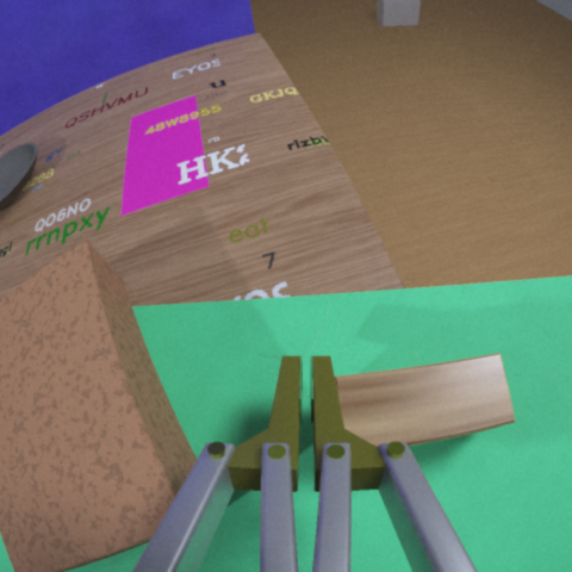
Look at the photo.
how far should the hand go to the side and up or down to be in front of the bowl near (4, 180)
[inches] left by 12; up by 3
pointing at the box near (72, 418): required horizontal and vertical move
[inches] left by 3; down by 0
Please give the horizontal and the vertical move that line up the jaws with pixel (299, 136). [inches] left by 0; up by 3
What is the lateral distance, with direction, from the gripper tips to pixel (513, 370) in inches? right by 4
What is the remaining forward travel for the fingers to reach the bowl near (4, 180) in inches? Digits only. 7
